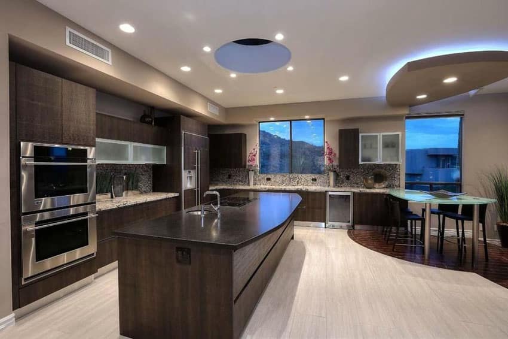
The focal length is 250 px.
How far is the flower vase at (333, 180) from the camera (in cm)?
605.5
